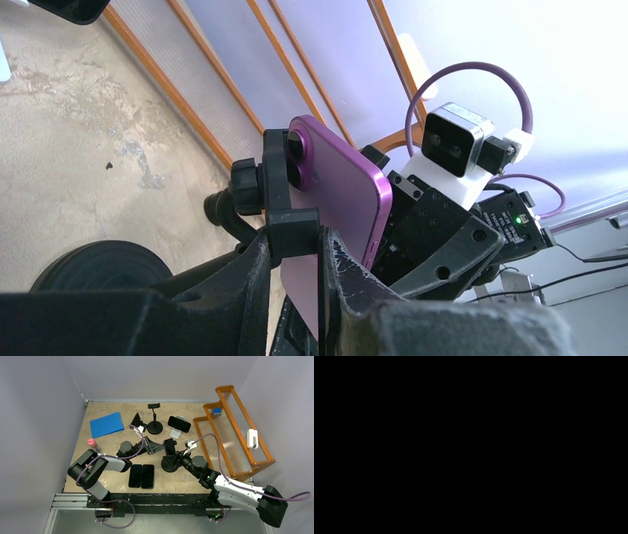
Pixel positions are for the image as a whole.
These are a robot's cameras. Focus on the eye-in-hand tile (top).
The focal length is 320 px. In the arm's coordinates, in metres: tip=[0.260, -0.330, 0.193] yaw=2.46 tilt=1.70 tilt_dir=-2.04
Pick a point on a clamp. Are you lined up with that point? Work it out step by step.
Clamp: pixel (280, 181)
Spot straight below the gripper: (55, 350)
Error right in the picture ≈ -0.024 m (as if seen from straight overhead; perspective puts the point's pixel right of the landing spot)
Error up in the picture ≈ 0.009 m
Picture right, in the arm's axes = (cos(yaw), sin(yaw)) = (cos(2.46), sin(2.46)) = (-0.777, 0.630)
Picture up, in the arm's axes = (-sin(yaw), cos(yaw)) = (-0.630, -0.777)
Move = error right × picture right + error up × picture up = -0.024 × (-0.777, 0.630) + 0.009 × (-0.630, -0.777) = (0.013, -0.022) m
Target = tip + move = (0.260, -0.330) + (0.013, -0.022) = (0.273, -0.352) m
Distance to move = √(0.013² + (-0.022)²) = 0.026 m
Lined up (within 0.02 m)? 0.026 ≥ 0.02, so no
